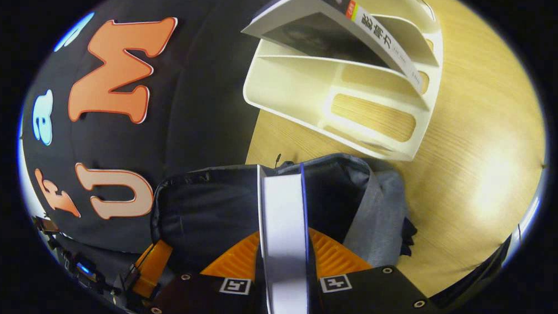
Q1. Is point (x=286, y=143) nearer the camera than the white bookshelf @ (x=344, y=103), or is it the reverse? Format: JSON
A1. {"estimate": "white bookshelf @ (x=344, y=103)"}

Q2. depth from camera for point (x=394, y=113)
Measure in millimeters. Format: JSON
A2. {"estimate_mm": 243}

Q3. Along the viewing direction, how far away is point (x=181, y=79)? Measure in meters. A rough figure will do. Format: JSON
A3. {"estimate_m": 0.46}

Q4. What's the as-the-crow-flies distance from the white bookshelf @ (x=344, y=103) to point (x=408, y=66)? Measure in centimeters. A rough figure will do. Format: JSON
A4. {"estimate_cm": 18}

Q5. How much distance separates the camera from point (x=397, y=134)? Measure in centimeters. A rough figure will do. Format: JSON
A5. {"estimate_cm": 24}

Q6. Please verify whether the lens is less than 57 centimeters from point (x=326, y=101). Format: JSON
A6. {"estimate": true}

